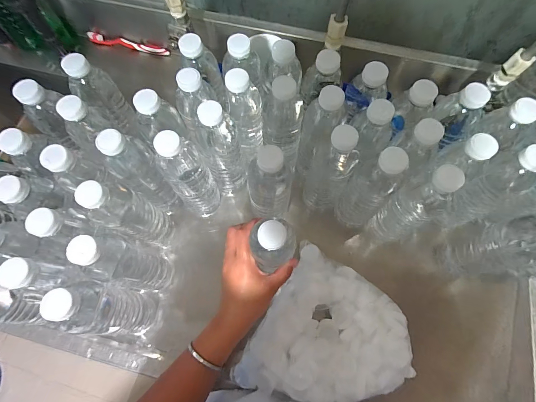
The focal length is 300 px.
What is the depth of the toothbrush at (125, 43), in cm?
66.0
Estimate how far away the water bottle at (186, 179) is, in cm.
44.5
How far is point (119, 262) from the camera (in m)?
0.379
